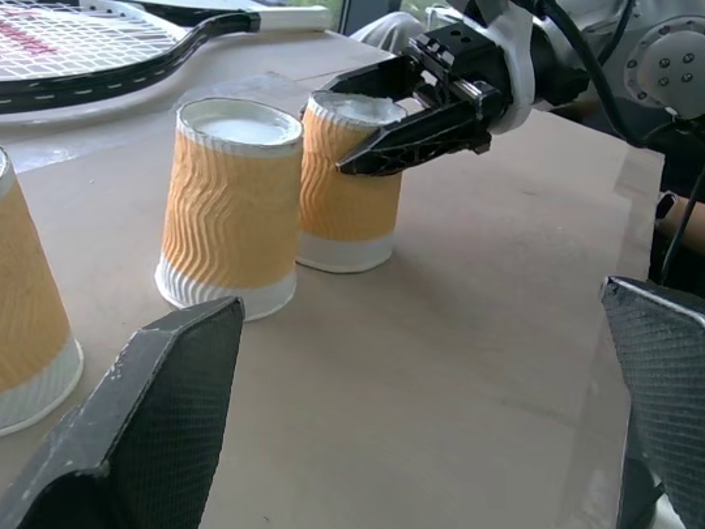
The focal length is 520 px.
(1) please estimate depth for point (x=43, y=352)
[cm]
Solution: 18.4 centimeters.
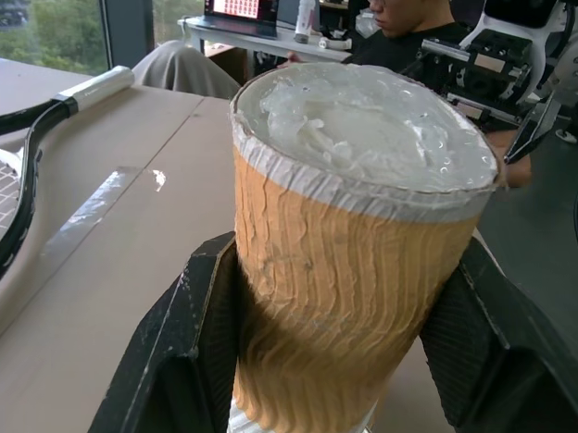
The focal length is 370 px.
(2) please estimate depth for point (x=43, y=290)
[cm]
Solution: 26.0 centimeters.
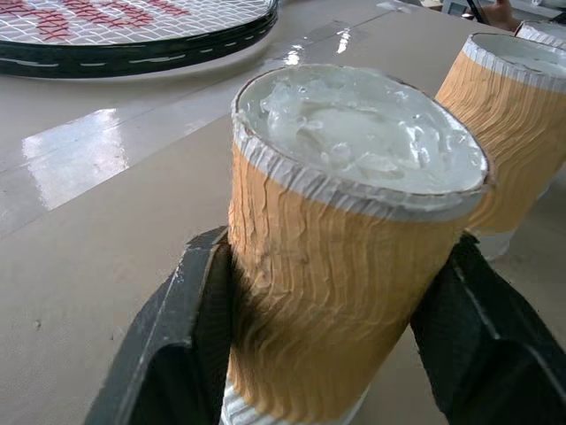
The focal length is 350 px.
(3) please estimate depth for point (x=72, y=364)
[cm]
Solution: 10.3 centimeters.
